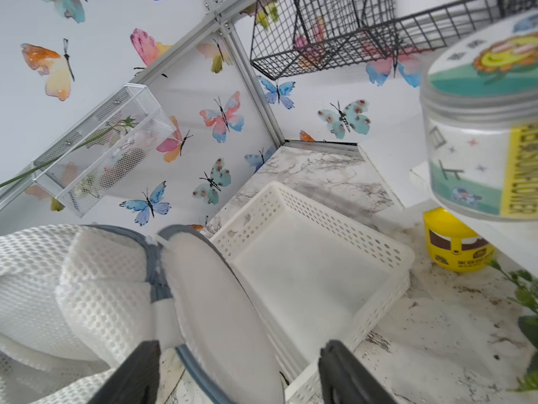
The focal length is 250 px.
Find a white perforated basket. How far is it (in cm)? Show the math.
Pixel: (322, 273)
Edges: (229, 220), (364, 337)
Size in pixels = sqrt((364 - 229)^2 + (337 - 220)^2) = 179 px
True size ≈ 33.4 cm
Distance = focal length * true size / size in pixels = 250 * 33.4 / 179 = 46.6 cm
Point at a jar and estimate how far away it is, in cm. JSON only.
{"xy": [506, 90], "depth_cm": 12.4}
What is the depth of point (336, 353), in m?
0.086
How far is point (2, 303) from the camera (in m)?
0.148
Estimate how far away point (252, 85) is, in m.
0.787
